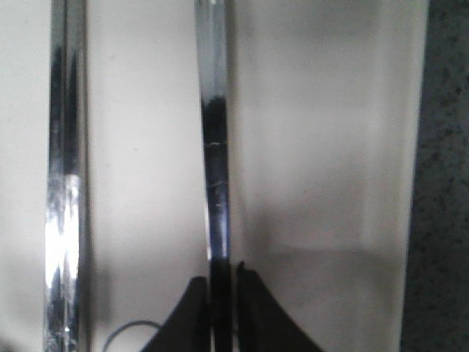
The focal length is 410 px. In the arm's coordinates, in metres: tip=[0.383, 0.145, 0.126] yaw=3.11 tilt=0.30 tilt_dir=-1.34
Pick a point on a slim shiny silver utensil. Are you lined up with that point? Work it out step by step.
Slim shiny silver utensil: pixel (65, 234)
Spot straight below the gripper: (228, 304)
Error right in the picture ≈ -0.049 m
Error up in the picture ≈ 0.019 m
Picture right, in the arm's axes = (cos(yaw), sin(yaw)) = (cos(3.11), sin(3.11)) = (-1.000, 0.032)
Picture up, in the arm's axes = (-sin(yaw), cos(yaw)) = (-0.032, -1.000)
Move = error right * picture right + error up * picture up = -0.049 * (-1.000, 0.032) + 0.019 * (-0.032, -1.000) = (0.048, -0.021) m
Target = tip + move = (0.383, 0.145) + (0.048, -0.021) = (0.431, 0.124) m
Distance to move = sqrt(0.048^2 + (-0.021)^2) = 0.052 m
Lined up (within 0.02 m)? 0.052 >= 0.02, so no
